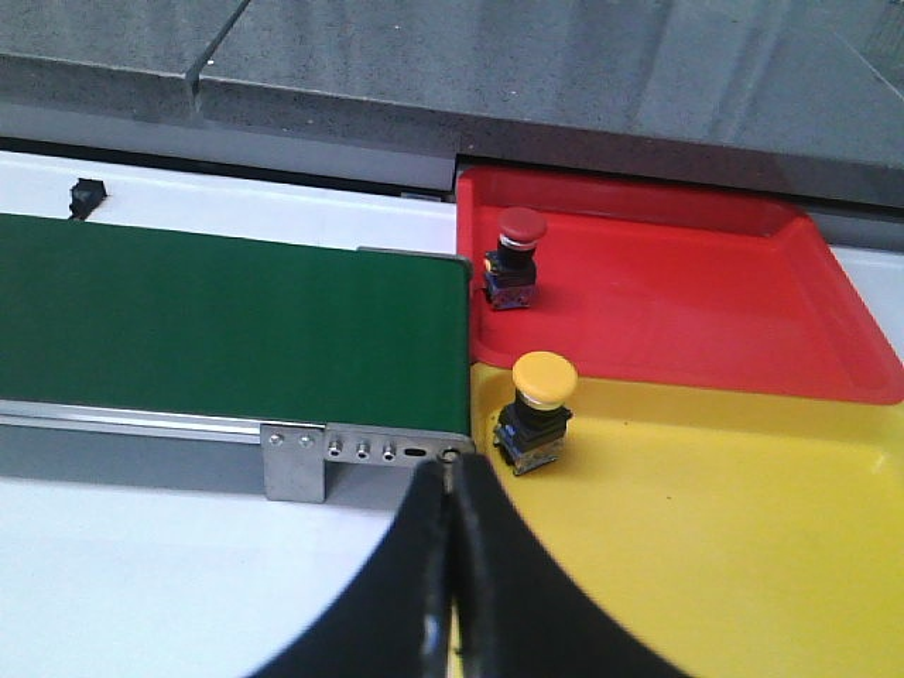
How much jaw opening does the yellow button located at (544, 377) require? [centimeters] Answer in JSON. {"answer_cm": 3.6}
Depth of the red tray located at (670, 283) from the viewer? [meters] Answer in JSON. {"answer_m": 0.587}
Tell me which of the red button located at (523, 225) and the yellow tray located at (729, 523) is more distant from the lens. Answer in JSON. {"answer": "red button"}
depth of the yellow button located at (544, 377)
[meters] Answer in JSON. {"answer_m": 0.393}
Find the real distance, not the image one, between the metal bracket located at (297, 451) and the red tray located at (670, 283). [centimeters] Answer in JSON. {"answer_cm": 35.9}
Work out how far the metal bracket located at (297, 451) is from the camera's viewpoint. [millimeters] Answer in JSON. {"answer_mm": 370}
